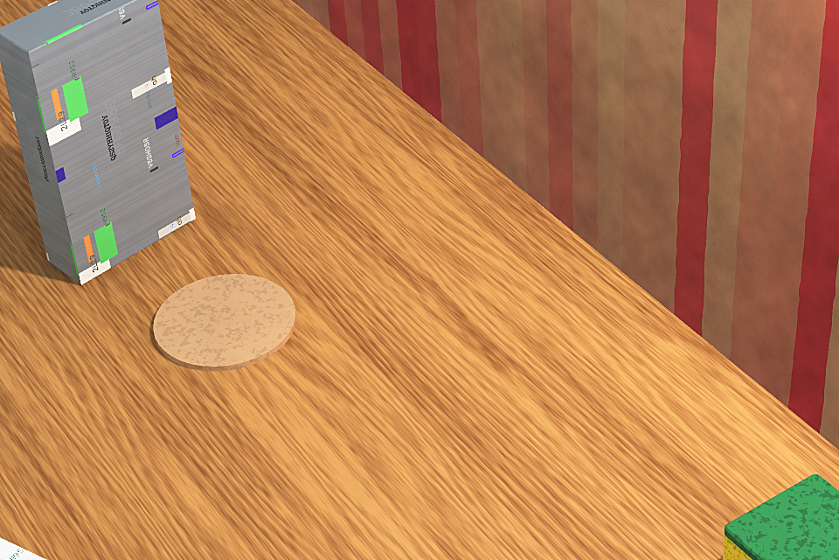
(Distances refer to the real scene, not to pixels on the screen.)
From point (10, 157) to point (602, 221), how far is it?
0.577 m

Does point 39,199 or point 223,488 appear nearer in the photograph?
point 223,488

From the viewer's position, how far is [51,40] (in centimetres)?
107.5

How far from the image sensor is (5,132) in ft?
4.329

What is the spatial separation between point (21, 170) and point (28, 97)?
0.193 meters

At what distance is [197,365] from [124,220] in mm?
129

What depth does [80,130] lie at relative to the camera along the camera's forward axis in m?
1.120

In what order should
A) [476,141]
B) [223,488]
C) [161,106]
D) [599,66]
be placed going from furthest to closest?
[476,141], [599,66], [161,106], [223,488]

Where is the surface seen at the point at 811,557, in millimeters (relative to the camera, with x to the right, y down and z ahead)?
(195, 138, 911)

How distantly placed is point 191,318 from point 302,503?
6.94 inches

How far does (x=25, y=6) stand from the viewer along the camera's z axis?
1458mm

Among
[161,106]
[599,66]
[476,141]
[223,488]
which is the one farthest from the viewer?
[476,141]

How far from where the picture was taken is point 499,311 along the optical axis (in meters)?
1.132

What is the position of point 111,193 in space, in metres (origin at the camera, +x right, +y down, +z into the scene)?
(-0.195, -0.055, 1.160)

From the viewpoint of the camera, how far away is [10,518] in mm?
1019

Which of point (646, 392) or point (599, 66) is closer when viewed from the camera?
point (646, 392)

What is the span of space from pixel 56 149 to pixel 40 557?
0.850 ft

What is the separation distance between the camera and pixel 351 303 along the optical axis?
1.147 metres

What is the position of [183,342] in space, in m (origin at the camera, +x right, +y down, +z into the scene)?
(-0.144, 0.038, 1.121)

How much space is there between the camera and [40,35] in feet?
3.543

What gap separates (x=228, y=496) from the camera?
3.353 ft

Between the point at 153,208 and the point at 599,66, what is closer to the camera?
the point at 153,208

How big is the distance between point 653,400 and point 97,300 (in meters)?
0.360
